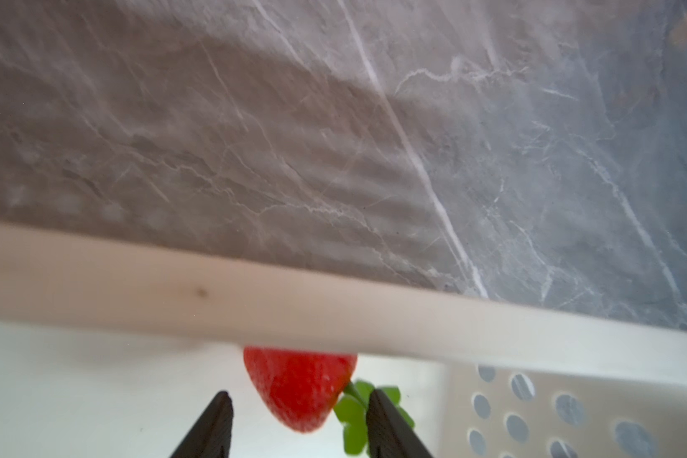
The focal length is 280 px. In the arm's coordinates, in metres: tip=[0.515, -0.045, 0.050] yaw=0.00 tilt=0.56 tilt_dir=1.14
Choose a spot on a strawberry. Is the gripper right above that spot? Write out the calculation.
Strawberry: pixel (300, 387)
Spot straight below the gripper: (303, 405)
Offset right in the image: about 0.000 m
Offset up in the image: about 0.006 m
Image right, in the arm's axes = (cos(yaw), sin(yaw)) = (cos(0.00), sin(0.00)) = (1.000, 0.000)
Image up, in the arm's axes = (-sin(yaw), cos(yaw)) = (0.000, 1.000)
Move = offset right * image right + offset up * image up = 0.000 * (1.000, 0.000) + 0.006 * (0.000, 1.000) = (0.000, 0.006) m
Target = tip + move = (0.515, -0.045) + (0.000, 0.006) = (0.515, -0.039) m
Distance to move = sqrt(0.000^2 + 0.006^2) = 0.006 m
Lined up (within 0.02 m)? 0.006 < 0.02, so yes
